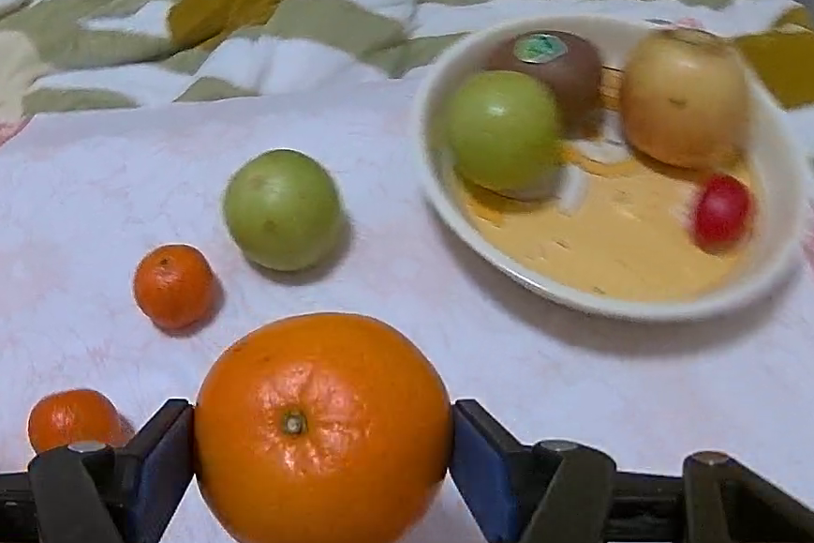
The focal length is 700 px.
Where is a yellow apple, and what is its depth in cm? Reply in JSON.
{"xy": [688, 98], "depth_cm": 28.8}
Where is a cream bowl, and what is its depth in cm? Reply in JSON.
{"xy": [617, 309], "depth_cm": 25.0}
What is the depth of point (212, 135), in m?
0.385
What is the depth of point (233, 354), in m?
0.138
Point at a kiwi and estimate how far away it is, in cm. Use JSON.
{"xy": [547, 66], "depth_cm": 32.3}
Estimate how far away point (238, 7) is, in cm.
74.6
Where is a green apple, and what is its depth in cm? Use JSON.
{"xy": [505, 131], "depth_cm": 29.7}
